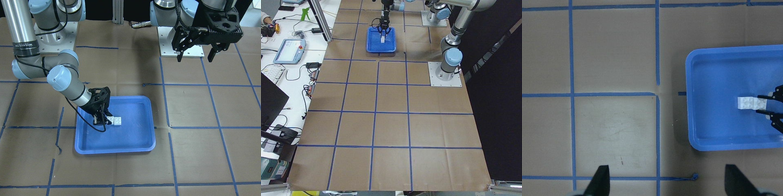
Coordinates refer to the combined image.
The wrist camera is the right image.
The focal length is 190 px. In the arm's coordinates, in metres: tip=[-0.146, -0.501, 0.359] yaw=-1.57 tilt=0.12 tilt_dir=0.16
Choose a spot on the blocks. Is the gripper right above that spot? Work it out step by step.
Blocks: pixel (746, 104)
Spot straight below the gripper: (661, 119)
Gap right in the picture ~ 0.225 m
Gap up in the picture ~ 0.039 m
Picture right, in the arm's axes = (cos(yaw), sin(yaw)) = (cos(-1.57), sin(-1.57)) = (0.001, -1.000)
Picture up, in the arm's axes = (-sin(yaw), cos(yaw)) = (1.000, 0.001)
Move = gap right * picture right + gap up * picture up = 0.225 * (0.001, -1.000) + 0.039 * (1.000, 0.001) = (0.039, -0.225) m
New position = tip + move = (-0.146, -0.501) + (0.039, -0.225) = (-0.107, -0.726) m
Distance to move = sqrt(0.039**2 + (-0.225)**2) = 0.228 m
Lined up (within 0.02 m)? 0.228 >= 0.02, so no
